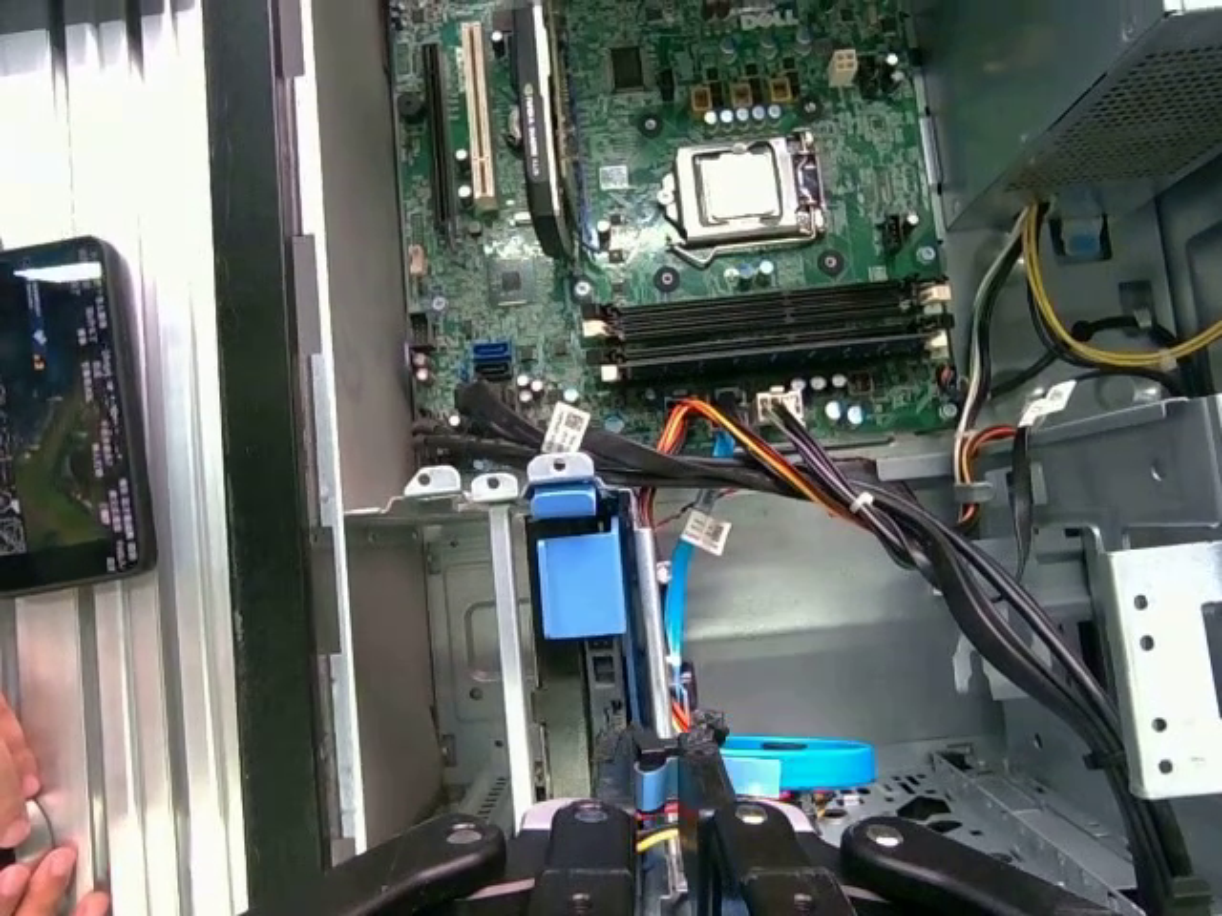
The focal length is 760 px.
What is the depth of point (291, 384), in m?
0.186
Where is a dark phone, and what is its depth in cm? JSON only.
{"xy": [67, 411], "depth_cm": 35.6}
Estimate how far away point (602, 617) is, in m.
0.196
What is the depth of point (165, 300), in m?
0.371
